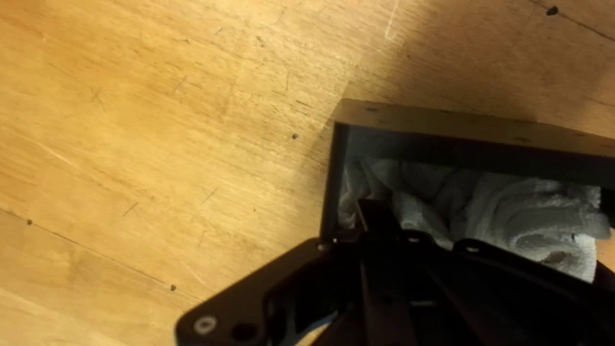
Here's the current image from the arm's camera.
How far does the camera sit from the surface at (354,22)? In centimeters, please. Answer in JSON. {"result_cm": 23.0}
